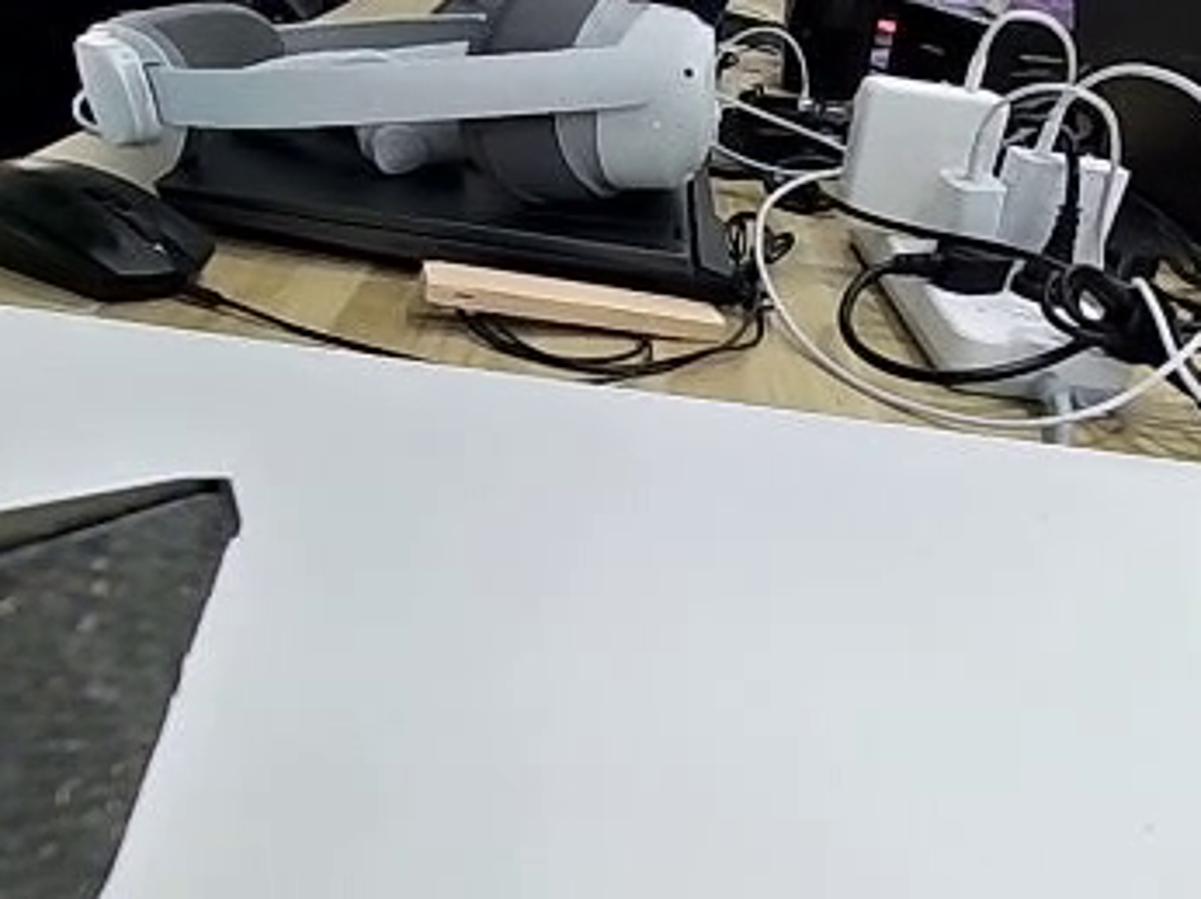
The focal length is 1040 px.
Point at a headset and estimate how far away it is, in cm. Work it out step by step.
Location: (577, 91)
Edge pixels: (101, 137), (713, 55)
Span in pixels = √((713 − 101)² + (137 − 55)²) = 617 px
Physical span ≈ 28.6 cm
Depth = focal length × physical span ÷ span in pixels = 1040 × 28.6 ÷ 617 = 48.2 cm
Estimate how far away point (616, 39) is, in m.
0.501
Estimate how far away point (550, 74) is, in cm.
47.5
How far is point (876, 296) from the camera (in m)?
0.573
